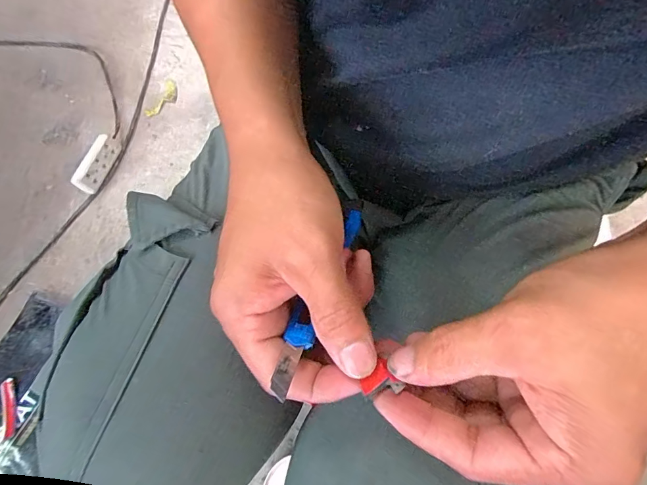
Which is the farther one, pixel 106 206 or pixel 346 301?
pixel 106 206

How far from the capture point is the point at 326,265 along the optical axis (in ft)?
0.57

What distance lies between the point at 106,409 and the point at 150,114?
0.75m

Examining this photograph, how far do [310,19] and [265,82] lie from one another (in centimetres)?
7.1

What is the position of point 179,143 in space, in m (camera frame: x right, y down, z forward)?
(-0.286, -0.195, 0.797)

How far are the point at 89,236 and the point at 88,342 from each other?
58.5cm

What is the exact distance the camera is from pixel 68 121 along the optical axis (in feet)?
2.67

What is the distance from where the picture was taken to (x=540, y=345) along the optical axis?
14.2 centimetres

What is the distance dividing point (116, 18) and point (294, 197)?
98.2 cm

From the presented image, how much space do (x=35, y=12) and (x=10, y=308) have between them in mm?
696

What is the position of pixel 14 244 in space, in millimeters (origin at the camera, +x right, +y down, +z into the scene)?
(-550, 4, 714)

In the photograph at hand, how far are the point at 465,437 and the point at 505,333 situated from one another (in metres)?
0.05

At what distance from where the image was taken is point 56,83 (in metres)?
0.85

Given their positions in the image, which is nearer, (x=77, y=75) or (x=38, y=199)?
(x=38, y=199)

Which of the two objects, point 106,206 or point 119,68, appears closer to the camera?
point 106,206

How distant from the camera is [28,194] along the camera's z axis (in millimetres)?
753

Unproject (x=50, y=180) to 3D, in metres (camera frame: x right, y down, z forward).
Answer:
(-0.523, -0.119, 0.768)

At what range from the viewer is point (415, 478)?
19.2 cm

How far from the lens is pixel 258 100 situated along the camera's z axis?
0.20m

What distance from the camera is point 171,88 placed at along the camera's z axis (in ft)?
2.77

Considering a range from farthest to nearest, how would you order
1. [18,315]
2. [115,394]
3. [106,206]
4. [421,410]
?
[106,206], [18,315], [115,394], [421,410]

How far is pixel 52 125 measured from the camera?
806mm

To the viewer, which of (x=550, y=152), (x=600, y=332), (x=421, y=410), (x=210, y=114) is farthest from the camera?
(x=210, y=114)
